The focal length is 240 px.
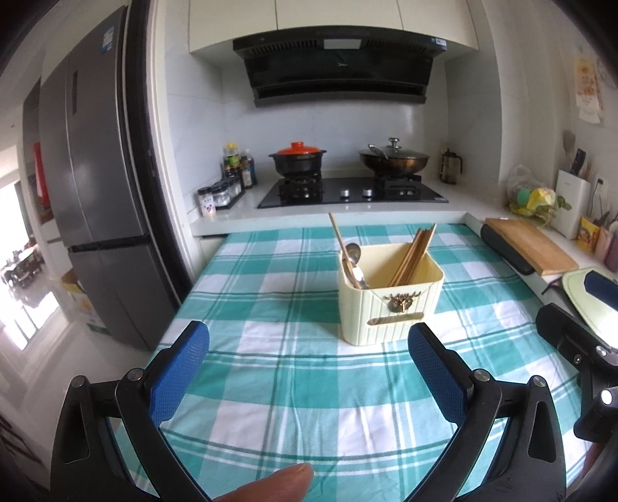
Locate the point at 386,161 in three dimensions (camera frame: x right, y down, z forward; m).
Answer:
(0.308, -0.366, 0.842)

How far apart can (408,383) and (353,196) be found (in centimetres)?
73.8

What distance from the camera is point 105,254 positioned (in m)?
0.84

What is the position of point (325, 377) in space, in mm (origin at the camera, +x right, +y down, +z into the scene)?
(29, 188, 335)

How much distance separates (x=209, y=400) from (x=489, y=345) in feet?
1.62

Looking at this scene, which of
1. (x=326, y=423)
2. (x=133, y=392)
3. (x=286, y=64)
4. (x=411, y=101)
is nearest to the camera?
(x=133, y=392)

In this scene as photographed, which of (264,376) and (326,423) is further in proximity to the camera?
(264,376)

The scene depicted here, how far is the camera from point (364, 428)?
0.25 m

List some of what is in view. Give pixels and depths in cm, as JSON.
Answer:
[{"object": "counter", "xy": [270, 309], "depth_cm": 47.8}]

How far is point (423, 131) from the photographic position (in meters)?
1.09

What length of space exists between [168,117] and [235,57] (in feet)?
1.89

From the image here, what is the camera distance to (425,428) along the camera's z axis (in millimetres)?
231

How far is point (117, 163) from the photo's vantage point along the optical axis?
63.0 centimetres

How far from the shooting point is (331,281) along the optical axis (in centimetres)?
54.8

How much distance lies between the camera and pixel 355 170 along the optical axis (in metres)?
1.24

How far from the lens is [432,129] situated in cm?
107.4

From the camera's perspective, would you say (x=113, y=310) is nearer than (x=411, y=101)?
No

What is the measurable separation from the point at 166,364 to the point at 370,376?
0.33 meters
